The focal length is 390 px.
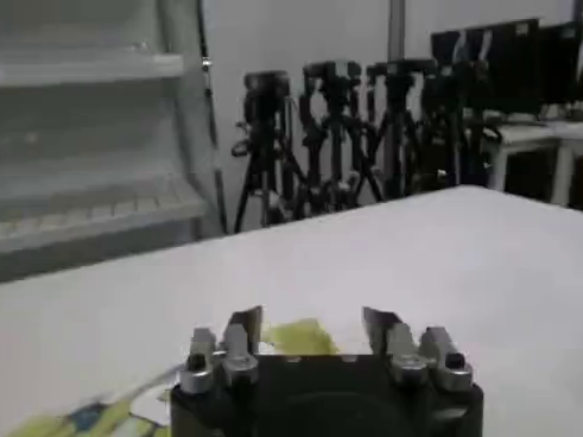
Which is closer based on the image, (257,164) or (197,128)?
(197,128)

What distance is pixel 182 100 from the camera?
1.15 meters

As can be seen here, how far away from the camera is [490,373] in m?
0.32

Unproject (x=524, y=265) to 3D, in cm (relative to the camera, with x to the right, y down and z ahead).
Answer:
(29.4, 5.9, 49.3)

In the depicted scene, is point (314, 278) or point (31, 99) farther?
point (31, 99)

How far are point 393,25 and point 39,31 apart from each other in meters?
1.42

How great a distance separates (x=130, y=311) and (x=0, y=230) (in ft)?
2.38

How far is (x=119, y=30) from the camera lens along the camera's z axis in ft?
4.01

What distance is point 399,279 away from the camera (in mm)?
476

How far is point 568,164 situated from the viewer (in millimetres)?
1559

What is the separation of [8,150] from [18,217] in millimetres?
258

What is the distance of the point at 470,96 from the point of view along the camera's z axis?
149.8 cm

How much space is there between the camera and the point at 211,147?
36.74 inches

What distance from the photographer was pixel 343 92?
1313mm

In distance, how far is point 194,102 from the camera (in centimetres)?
102.2

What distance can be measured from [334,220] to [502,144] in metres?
1.15

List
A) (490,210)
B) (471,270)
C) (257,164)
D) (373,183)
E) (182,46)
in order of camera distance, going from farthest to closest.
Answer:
(373,183) > (257,164) > (182,46) > (490,210) > (471,270)

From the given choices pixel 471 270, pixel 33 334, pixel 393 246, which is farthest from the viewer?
pixel 393 246

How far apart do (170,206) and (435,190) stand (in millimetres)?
894

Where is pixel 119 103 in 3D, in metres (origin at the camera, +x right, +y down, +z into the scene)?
(-0.545, -0.362, 1.238)

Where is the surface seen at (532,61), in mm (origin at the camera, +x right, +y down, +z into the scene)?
(924, -602, 1502)

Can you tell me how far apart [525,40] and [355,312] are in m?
1.56

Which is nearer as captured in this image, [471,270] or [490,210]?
[471,270]
